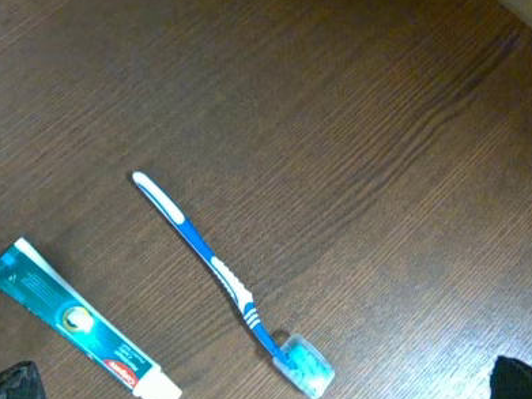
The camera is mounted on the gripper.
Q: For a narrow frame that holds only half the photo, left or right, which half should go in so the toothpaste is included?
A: left
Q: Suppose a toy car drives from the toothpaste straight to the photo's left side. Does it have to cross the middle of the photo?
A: no
